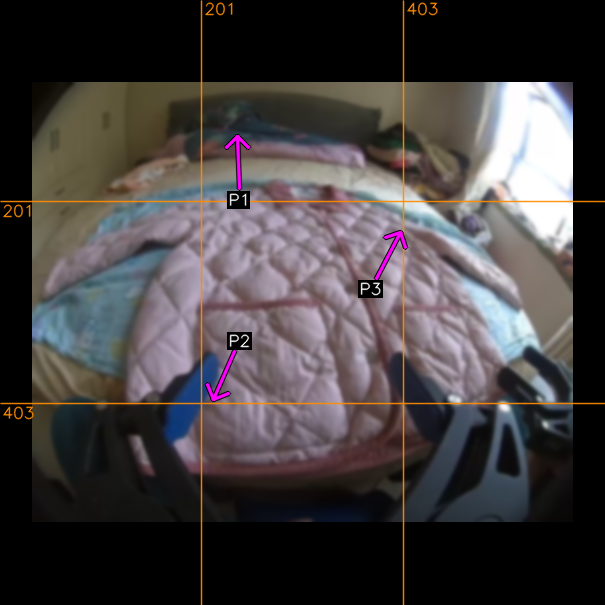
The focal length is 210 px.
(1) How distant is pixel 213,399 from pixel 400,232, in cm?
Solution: Pixel 213,399 lies at a distance from pixel 400,232 of about 49.6 cm.
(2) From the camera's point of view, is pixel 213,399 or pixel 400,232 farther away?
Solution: Seen from the camera, of pixel 400,232 and pixel 213,399 the further one is pixel 400,232.
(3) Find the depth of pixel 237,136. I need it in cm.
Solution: Measured from the camera, pixel 237,136 is 99.9 cm away.
